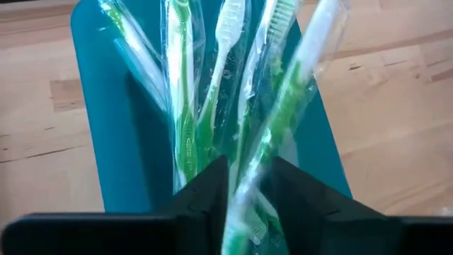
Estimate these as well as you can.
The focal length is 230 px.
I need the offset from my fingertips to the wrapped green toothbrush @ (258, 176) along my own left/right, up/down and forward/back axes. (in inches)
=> right: 0.2 inches / down: 0.1 inches / back: 0.1 inches
